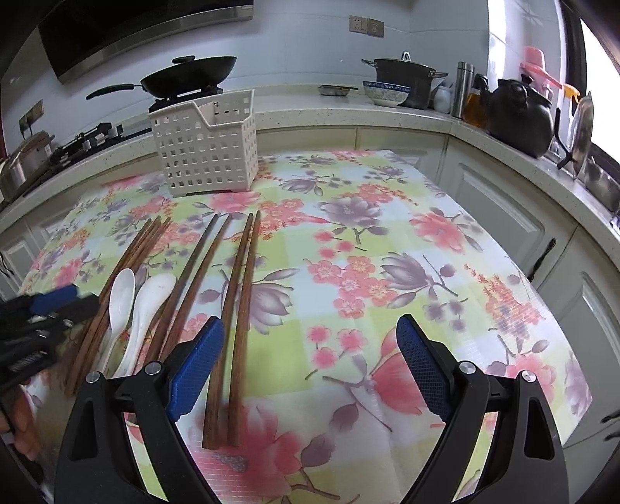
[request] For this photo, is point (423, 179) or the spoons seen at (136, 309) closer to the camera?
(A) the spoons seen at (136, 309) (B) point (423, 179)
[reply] A
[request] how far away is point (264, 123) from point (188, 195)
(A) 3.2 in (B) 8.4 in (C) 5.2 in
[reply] B
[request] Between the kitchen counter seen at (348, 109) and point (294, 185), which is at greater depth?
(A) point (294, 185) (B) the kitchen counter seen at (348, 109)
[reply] B
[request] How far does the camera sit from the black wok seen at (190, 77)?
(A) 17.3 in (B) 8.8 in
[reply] A
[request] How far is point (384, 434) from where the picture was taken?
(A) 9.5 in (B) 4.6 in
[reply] B
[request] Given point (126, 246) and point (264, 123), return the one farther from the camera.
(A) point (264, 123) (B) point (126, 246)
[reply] A
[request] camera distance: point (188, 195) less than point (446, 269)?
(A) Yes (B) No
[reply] B
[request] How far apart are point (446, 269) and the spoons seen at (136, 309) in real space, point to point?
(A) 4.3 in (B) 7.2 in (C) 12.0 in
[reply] C
